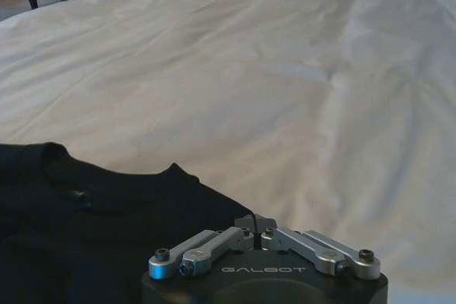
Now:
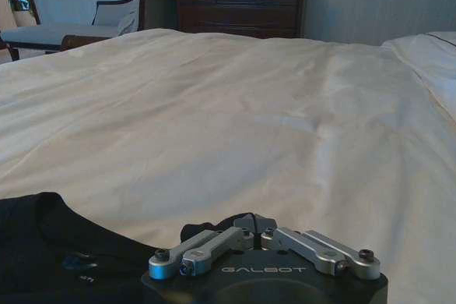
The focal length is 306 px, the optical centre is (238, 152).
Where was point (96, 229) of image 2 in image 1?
[116, 175]
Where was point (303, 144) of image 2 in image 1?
[314, 94]
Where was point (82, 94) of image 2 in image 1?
[98, 44]
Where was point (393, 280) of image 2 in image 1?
[385, 225]
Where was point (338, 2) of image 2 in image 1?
out of view
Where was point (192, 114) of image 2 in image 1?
[206, 64]
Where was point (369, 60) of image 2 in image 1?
[397, 0]
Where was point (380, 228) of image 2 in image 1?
[381, 177]
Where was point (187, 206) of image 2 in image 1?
[199, 154]
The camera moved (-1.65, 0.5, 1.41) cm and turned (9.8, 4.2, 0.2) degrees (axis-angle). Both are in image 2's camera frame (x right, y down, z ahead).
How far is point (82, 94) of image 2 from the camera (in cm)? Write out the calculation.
In image 1: (98, 44)
Lens distortion: small
Without the rotation = (98, 44) rotated by (-9.8, -4.2, -0.2) degrees = (77, 98)
Disparity in x = 77 − 82 = -5 px, too small to triangulate
Depth by eye ≈ 62.1 cm
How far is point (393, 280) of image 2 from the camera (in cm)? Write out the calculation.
In image 1: (385, 225)
Lens distortion: small
Without the rotation = (385, 225) rotated by (-9.8, -4.2, -0.2) degrees = (366, 279)
Disparity in x = 366 − 393 = -27 px
Pixels from centre = 366 − 238 = 128 px
Depth = (focal length × move right − pixels from centre × move ahead) ÷ disparity = (306 × (-1.65) − 128 × 1.41) ÷ (-27) = (-504.9 − 180.48) ÷ (-27) = -685.38 ÷ (-27) = 25.4 cm
